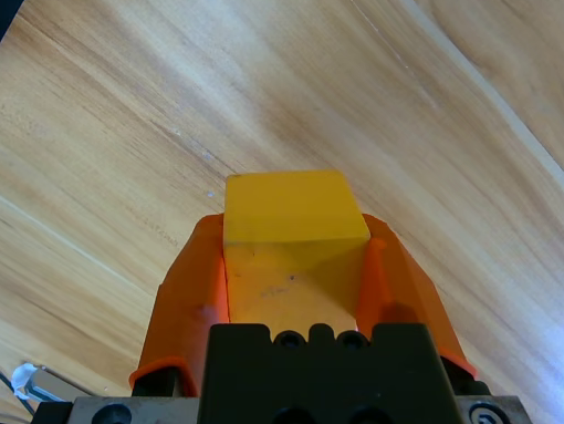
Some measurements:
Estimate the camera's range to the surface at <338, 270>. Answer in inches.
5.2 in.
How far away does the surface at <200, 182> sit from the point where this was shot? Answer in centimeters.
22.8 cm.
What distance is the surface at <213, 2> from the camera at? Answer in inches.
7.2 in.
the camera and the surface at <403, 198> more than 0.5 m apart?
No.
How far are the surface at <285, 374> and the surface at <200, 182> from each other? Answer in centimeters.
16.7 cm.
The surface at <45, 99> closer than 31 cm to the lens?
Yes.
